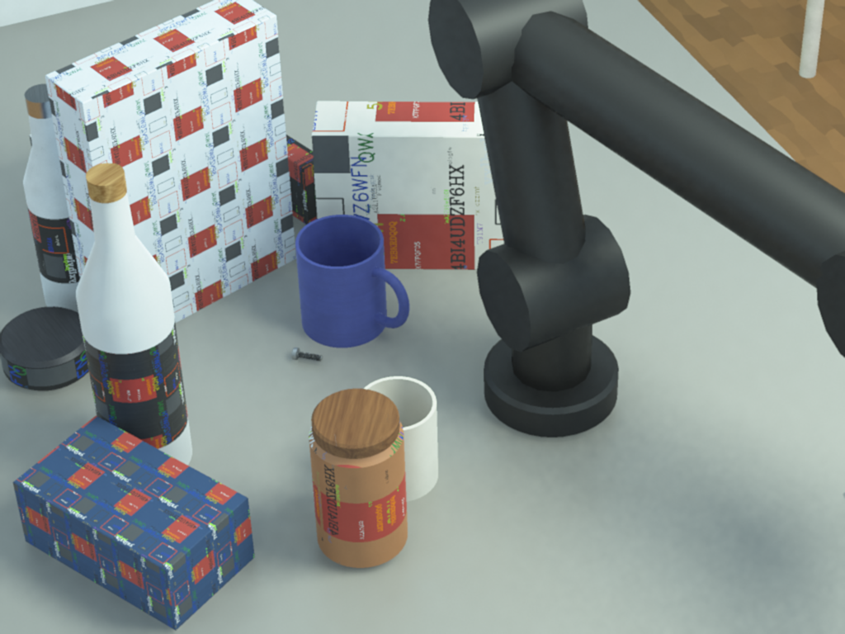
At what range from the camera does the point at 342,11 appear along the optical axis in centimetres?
230.7

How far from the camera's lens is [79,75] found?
1.719m

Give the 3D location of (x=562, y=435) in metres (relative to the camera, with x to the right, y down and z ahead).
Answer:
(0.121, 0.103, 1.758)

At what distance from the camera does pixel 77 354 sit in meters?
1.815

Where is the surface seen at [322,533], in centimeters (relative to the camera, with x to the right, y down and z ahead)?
(-8.1, 17.5, 164.2)

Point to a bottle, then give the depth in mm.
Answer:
(130, 325), 1616 mm

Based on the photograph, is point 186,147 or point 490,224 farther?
point 490,224

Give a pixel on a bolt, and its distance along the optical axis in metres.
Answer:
(304, 355), 1.843 metres

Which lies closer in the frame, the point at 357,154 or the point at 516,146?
the point at 516,146

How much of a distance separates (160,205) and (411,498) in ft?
1.152

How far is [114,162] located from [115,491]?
0.976 feet

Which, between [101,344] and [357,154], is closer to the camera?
[101,344]

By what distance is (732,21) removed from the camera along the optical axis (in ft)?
11.770

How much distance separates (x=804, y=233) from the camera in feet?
4.828

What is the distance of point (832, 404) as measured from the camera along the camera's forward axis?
70.40 inches

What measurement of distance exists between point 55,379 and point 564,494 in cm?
47.0

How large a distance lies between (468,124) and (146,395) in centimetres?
40.9

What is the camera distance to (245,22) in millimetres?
1777

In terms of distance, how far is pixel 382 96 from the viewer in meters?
2.175
